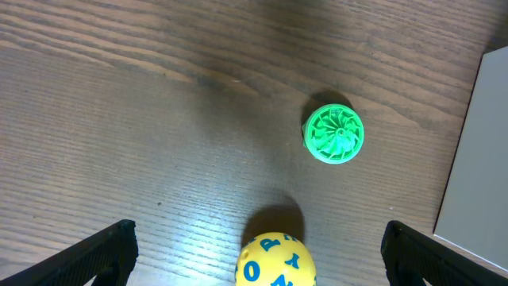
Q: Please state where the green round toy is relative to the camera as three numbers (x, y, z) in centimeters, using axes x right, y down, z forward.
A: (6.7, -0.8, 22.1)
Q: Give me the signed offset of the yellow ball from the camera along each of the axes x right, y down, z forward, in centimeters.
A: (1.3, 8.7, 18.8)
